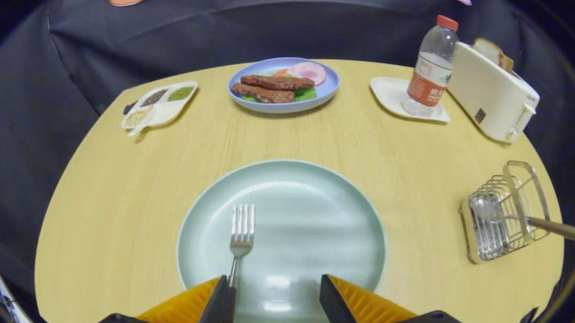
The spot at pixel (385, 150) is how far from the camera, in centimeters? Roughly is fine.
It's 29 centimeters away.
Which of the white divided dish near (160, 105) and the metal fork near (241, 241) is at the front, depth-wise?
The metal fork, by the look of it.
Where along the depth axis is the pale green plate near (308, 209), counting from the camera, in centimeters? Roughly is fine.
Roughly 23 centimeters.
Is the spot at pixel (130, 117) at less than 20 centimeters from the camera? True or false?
False.
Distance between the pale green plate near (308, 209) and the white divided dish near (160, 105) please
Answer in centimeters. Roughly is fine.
38 centimeters or so.
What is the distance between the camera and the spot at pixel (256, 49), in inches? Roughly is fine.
About 23 inches from the camera.
